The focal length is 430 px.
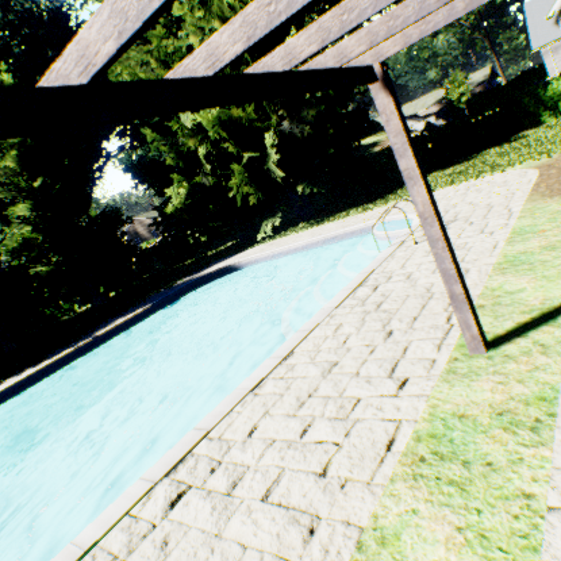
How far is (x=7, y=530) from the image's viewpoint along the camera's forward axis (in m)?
9.93

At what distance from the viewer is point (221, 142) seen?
20.4 meters

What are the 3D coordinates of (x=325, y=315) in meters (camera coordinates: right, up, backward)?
(0.70, -0.56, -7.42)

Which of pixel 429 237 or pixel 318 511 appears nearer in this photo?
pixel 318 511

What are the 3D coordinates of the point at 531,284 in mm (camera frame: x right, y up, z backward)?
(3079, -17, -5741)

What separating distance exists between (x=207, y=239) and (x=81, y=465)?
1556 centimetres

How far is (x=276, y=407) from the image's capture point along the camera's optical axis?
514 centimetres

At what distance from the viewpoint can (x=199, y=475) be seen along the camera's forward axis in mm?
4410

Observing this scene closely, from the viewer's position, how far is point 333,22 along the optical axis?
259 centimetres

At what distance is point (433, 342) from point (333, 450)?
6.35 feet

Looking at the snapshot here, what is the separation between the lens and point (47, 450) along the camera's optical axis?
42.0ft

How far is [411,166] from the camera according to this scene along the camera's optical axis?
4.23 meters

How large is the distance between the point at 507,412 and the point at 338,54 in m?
3.15

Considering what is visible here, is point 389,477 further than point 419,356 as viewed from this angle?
No

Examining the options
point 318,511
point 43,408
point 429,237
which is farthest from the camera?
point 43,408

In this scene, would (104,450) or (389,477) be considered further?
(104,450)

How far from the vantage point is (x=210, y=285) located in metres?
18.5

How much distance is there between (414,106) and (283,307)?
69771 mm

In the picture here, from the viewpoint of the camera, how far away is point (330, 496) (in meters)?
3.51

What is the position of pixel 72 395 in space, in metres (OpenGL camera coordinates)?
(-6.73, -3.65, -13.58)

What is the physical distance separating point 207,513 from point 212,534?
0.93 ft

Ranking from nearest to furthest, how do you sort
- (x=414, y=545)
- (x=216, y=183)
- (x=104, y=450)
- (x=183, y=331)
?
(x=414, y=545), (x=104, y=450), (x=183, y=331), (x=216, y=183)

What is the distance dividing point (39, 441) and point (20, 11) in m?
33.7
